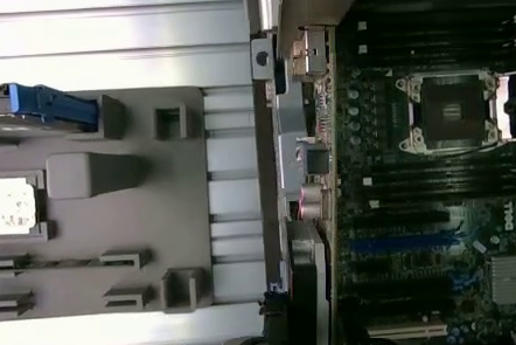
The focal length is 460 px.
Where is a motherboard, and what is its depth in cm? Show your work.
Pixel: (467, 145)
Endpoints: (466, 24), (475, 341)
Size in the image = √((475 - 466)² + (341 - 24)²) = 317 px
True size ≈ 29.6 cm
Distance = focal length × true size / size in the image = 460 × 29.6 / 317 = 43.0 cm
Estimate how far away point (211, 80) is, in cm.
43.1
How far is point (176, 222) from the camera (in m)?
0.43
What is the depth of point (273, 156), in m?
0.42
